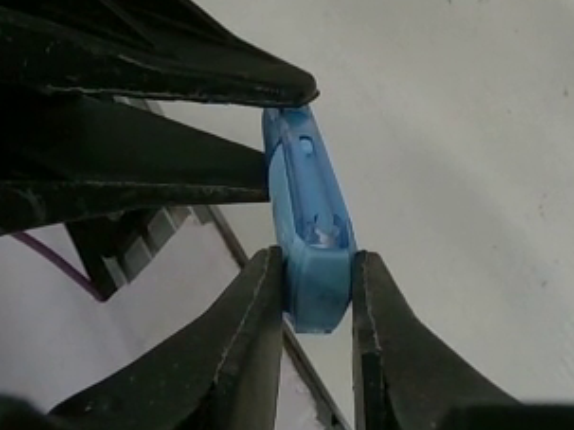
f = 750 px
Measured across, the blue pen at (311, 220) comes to 1.5 cm.
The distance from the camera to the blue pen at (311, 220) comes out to 14.7 cm.
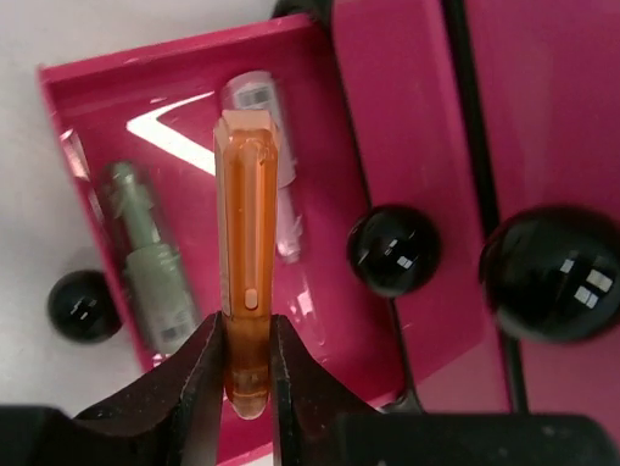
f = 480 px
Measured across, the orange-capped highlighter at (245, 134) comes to 1.2 cm.
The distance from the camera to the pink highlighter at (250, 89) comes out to 19.8 cm.
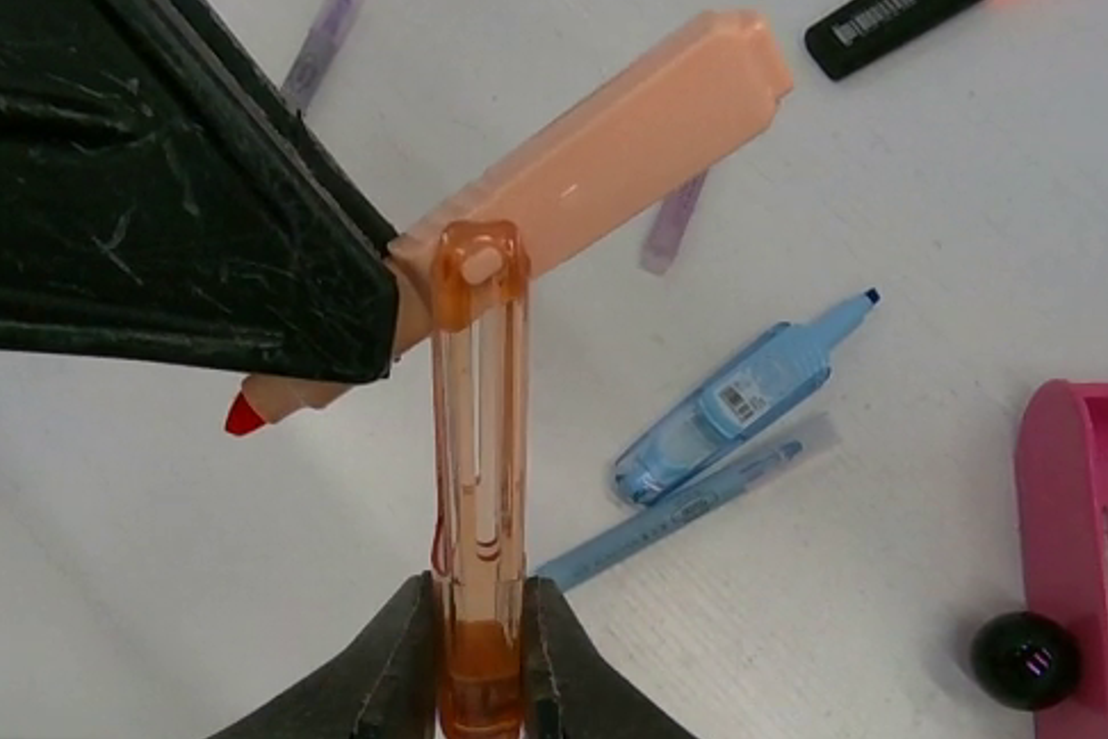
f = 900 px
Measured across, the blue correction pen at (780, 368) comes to 2.5 cm.
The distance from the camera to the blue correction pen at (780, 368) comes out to 30.7 cm.
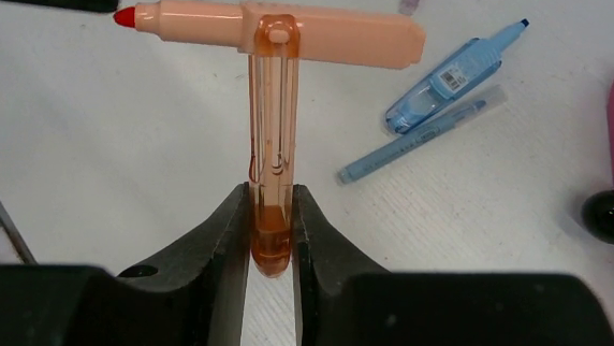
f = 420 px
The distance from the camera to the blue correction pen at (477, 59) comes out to 27.4 cm.
